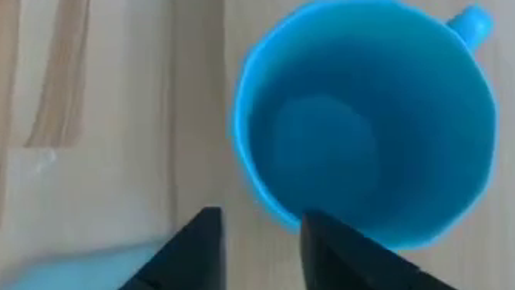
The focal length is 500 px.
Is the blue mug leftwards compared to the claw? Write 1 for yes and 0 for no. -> 0
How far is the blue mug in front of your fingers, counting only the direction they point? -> roughly 13.9 centimetres
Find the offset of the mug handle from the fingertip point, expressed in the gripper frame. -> right 8.0 centimetres, then up 3.2 centimetres, then forward 9.5 centimetres
